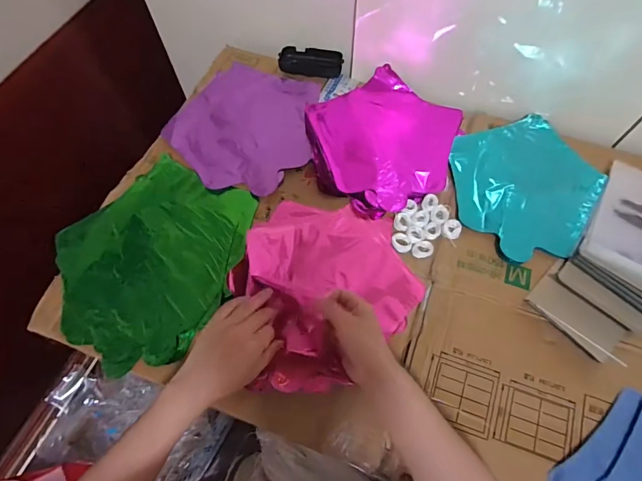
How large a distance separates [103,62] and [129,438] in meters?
0.886

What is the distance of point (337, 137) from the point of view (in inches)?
24.75

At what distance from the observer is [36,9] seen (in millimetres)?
781

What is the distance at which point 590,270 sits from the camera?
0.519m

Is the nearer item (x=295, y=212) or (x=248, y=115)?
(x=295, y=212)

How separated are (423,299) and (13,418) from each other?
1290 mm

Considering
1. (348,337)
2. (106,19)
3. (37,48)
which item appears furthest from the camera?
(106,19)

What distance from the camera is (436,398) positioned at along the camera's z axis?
18.09 inches

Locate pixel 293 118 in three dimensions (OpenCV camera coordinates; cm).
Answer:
(-4.6, -20.0, 64.3)

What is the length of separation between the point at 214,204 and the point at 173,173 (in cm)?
8.8

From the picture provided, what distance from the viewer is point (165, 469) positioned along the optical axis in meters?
0.794

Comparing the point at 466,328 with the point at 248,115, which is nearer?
the point at 466,328

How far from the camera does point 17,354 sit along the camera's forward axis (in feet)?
3.556

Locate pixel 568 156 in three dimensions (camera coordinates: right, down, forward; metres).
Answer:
(0.396, -0.133, 0.621)

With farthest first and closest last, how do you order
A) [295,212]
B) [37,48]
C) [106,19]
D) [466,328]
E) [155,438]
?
[106,19], [37,48], [295,212], [466,328], [155,438]

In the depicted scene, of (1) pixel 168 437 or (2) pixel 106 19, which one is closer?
(1) pixel 168 437

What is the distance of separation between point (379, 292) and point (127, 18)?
34.88 inches

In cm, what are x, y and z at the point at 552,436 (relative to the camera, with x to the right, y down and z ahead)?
(27.3, 23.2, 44.2)

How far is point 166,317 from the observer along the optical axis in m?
0.490

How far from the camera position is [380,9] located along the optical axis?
24.36 inches

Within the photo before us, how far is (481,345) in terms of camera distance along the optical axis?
1.582 ft

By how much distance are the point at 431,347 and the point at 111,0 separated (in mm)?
984

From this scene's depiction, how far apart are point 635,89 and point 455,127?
251 mm
